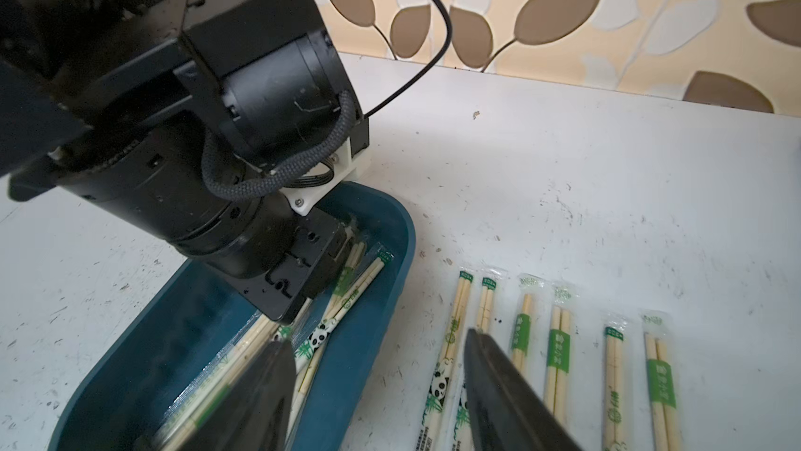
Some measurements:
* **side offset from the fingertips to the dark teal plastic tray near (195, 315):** Left: 15 centimetres
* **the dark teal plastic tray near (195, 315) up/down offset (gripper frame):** Down: 13 centimetres
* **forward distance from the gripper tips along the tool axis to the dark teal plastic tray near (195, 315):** 13 centimetres
